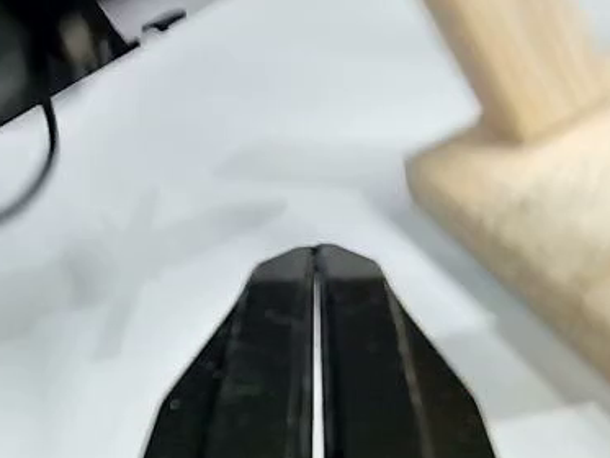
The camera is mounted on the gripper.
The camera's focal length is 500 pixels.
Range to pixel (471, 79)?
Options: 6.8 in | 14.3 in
6.8 in
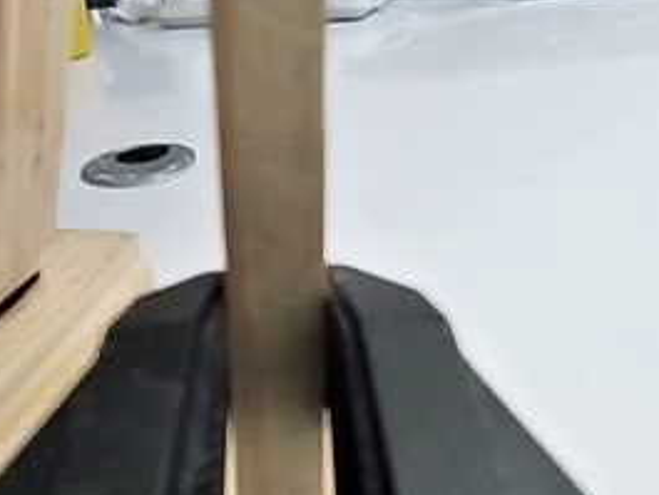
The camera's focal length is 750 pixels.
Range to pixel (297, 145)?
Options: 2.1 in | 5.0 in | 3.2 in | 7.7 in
3.2 in
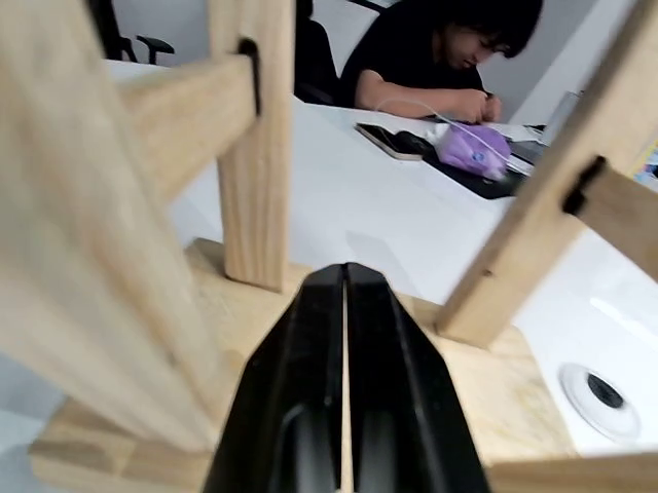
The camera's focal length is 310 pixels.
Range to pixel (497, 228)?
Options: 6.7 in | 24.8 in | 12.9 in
6.7 in
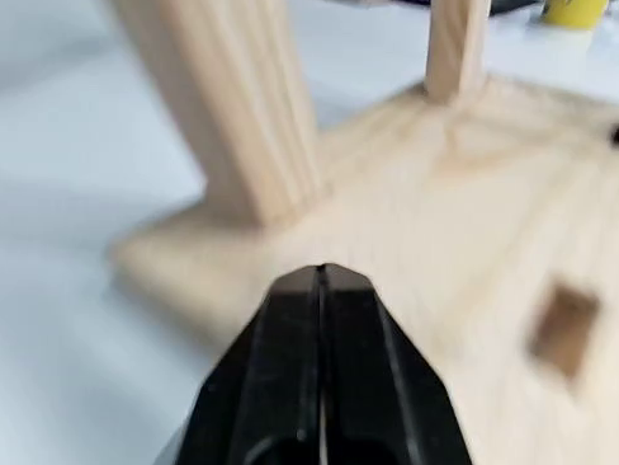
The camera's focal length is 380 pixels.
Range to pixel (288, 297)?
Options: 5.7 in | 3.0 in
3.0 in
